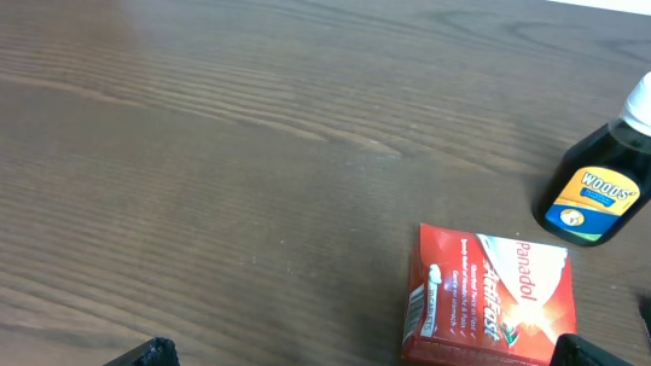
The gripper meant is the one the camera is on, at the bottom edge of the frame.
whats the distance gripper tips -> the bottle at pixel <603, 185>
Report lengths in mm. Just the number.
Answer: 197
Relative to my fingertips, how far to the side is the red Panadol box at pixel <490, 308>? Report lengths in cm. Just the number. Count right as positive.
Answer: 6.8
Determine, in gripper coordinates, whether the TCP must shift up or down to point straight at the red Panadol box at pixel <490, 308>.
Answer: down
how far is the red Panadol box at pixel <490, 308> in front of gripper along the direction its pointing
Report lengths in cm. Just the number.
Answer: 8.4
